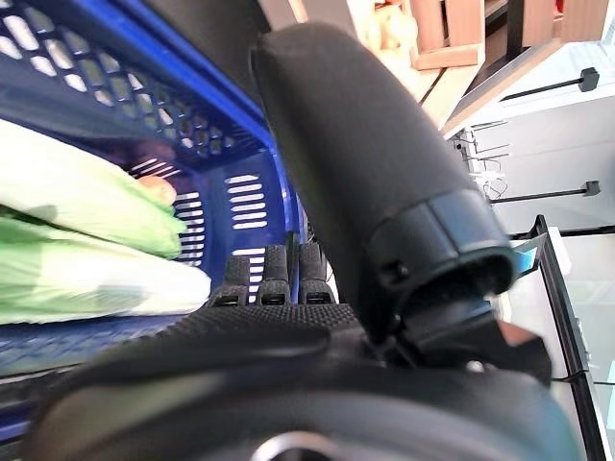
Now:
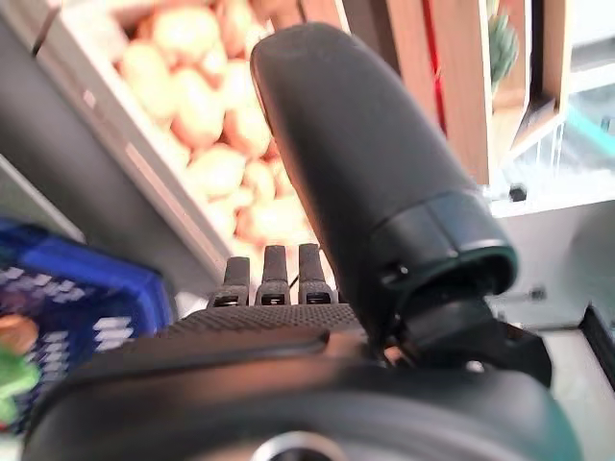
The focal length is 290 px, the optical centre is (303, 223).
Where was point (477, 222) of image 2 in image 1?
on the gripper
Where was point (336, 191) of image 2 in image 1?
on the gripper
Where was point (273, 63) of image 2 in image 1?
on the gripper
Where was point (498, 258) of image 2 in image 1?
on the gripper
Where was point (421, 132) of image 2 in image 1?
on the gripper
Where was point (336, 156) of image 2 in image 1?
on the gripper
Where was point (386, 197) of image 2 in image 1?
on the gripper
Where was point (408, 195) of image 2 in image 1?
on the gripper
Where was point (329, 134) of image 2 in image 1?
on the gripper
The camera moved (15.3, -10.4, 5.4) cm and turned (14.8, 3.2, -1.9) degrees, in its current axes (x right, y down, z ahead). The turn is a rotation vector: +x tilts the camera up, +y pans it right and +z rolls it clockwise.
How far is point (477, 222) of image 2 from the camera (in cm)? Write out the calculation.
Same point in image 1: it moves with the camera, so can't triangulate
Depth ≈ 5.4 cm
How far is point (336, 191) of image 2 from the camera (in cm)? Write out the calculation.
Same point in image 1: it moves with the camera, so can't triangulate
Depth ≈ 6.2 cm
